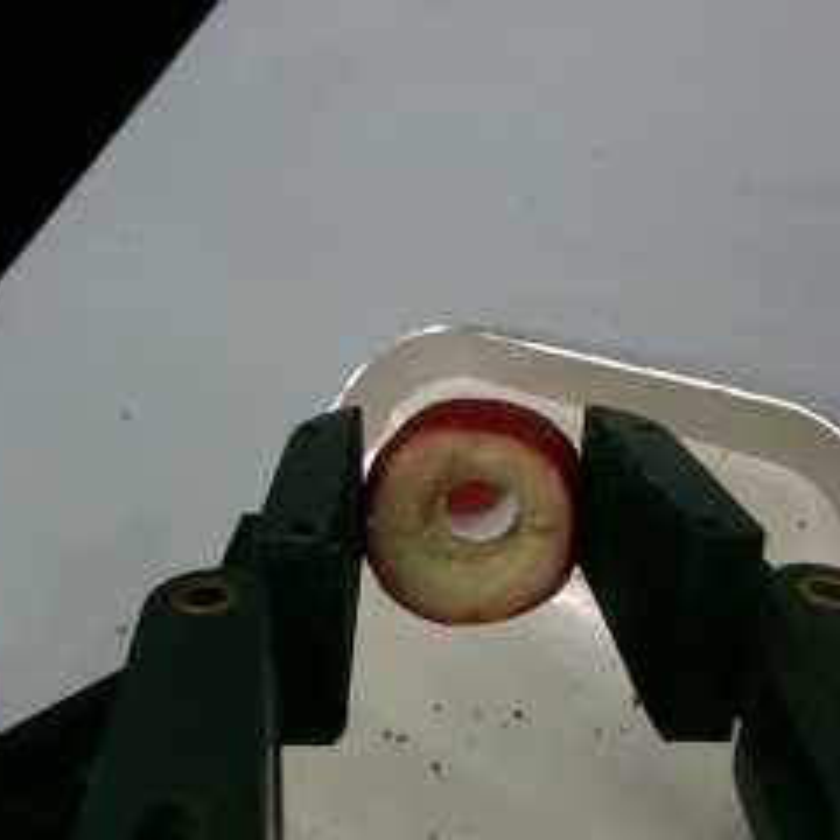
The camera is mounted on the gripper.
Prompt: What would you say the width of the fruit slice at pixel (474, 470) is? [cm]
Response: 2.4

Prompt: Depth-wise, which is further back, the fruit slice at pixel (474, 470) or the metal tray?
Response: metal tray

